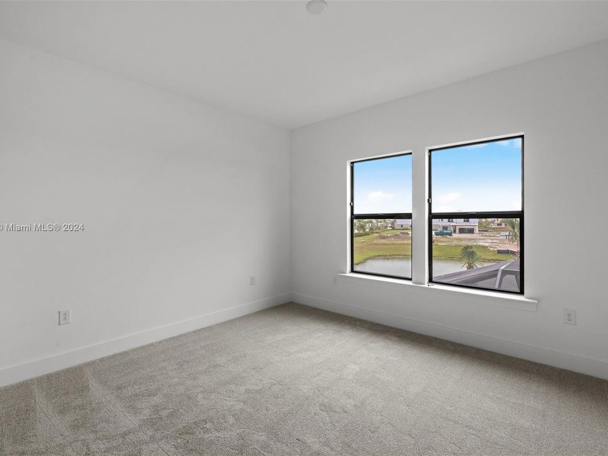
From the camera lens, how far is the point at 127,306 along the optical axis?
3.13 m

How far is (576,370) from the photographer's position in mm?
2718

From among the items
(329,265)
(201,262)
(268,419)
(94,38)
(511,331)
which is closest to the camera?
(268,419)

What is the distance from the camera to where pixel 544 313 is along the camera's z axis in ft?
9.41

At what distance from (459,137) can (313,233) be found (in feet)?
7.15

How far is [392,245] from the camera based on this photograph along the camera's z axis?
4.02m

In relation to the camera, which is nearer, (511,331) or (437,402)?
(437,402)

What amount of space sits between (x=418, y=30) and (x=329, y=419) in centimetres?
278

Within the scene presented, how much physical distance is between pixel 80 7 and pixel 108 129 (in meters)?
1.10

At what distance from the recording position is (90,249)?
2.88m

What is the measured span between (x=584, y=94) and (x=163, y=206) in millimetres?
3920

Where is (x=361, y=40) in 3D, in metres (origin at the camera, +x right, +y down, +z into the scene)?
(0.45, -1.46, 2.53)

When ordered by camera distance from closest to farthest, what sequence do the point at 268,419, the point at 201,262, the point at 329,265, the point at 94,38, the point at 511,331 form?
the point at 268,419 → the point at 94,38 → the point at 511,331 → the point at 201,262 → the point at 329,265

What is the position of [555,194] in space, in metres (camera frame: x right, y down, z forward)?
(2.14, -0.28, 2.83)

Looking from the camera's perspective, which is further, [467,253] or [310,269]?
[310,269]

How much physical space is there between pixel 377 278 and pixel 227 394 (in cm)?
227

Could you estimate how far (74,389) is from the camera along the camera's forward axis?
2.38 m

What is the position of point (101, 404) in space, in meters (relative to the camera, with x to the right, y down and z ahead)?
(-1.39, 1.21, 2.19)

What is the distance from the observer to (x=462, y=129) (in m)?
3.29

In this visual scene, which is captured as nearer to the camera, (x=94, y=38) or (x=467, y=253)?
(x=94, y=38)

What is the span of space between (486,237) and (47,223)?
4019mm

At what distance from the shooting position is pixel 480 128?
10.4ft

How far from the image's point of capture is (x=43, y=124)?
261cm
